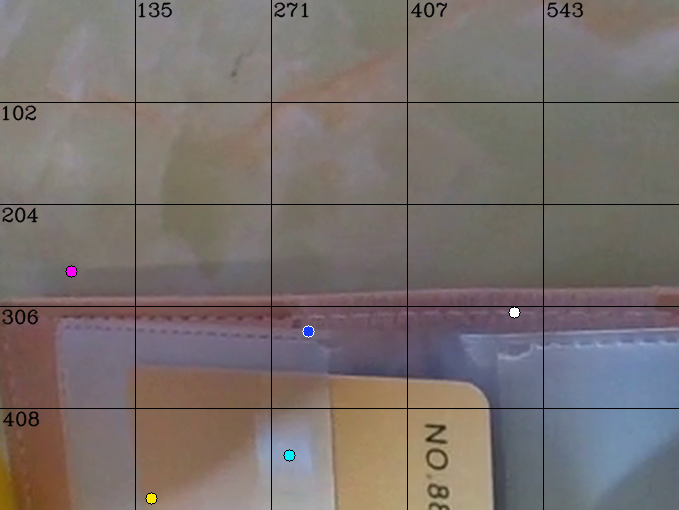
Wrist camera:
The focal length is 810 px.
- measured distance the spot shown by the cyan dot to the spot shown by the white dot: 4.2 centimetres.
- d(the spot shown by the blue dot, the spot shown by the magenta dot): 4.4 centimetres.
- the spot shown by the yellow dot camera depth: 13.5 centimetres.
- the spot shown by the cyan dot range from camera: 11.8 centimetres.
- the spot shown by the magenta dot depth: 13.0 centimetres.
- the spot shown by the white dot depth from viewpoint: 9.8 centimetres.
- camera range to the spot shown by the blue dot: 11.2 centimetres.
